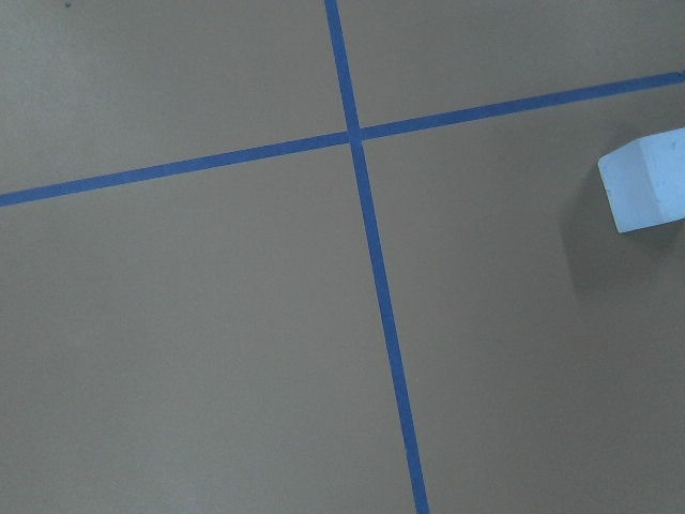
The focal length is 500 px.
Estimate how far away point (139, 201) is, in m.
0.41
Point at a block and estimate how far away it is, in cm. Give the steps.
Location: (643, 174)
Edges: (639, 138), (659, 224)
Apparent size = sqrt((659 - 639)**2 + (224 - 138)**2) = 88 px
Physical size ~ 6.1 cm
Depth = focal length * physical size / apparent size = 500 * 6.1 / 88 = 34.7 cm
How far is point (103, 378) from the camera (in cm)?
40.3
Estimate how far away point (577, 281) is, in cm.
39.7
